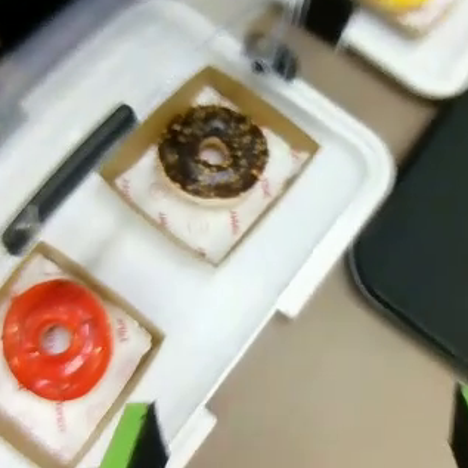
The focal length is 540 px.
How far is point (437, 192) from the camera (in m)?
0.493
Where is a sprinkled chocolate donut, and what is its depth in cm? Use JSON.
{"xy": [211, 149], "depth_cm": 44.3}
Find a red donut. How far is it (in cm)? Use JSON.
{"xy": [56, 307], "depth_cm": 38.0}
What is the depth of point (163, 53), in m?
0.292
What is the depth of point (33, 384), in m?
0.367
